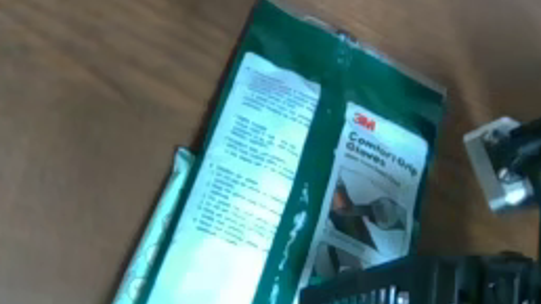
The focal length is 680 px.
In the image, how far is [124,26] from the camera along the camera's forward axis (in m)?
0.393

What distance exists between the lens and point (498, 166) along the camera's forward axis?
316 mm

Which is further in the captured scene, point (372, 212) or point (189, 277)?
point (372, 212)

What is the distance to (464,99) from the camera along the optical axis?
0.475 meters

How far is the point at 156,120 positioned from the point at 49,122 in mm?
59

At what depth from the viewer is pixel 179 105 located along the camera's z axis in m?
0.397

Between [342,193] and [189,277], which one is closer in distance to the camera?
[189,277]

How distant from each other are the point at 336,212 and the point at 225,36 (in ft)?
0.417

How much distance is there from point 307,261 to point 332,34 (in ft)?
0.499

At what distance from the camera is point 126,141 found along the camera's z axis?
1.253 feet

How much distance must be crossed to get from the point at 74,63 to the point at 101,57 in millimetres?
16

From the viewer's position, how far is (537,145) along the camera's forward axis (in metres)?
0.311

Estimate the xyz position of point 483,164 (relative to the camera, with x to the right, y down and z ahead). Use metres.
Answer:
(0.100, 0.005, 0.323)

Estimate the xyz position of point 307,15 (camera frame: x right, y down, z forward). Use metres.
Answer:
(0.024, -0.089, 0.440)

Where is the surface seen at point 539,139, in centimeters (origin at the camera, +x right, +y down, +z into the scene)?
(12.3, -0.6, 31.4)

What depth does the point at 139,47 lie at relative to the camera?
1.293 ft

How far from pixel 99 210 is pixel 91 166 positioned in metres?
0.024

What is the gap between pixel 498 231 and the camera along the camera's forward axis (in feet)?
1.520

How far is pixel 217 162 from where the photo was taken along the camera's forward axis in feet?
1.216

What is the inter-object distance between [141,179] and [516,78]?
28.5 centimetres

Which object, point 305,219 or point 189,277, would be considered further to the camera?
point 305,219
